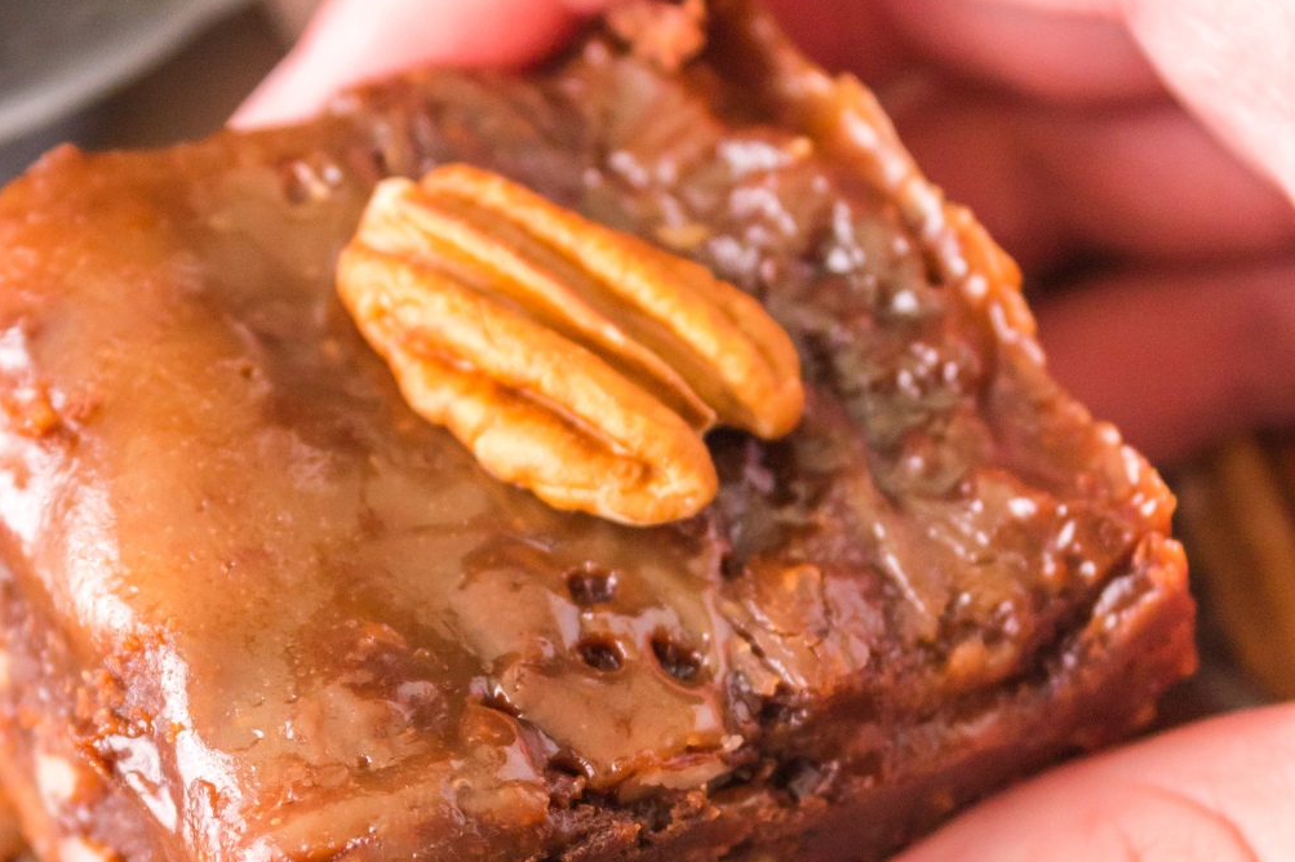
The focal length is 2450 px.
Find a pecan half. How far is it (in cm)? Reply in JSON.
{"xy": [560, 342], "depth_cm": 14.2}
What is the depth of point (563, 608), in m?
0.14
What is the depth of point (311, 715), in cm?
13.0
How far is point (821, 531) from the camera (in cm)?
14.4
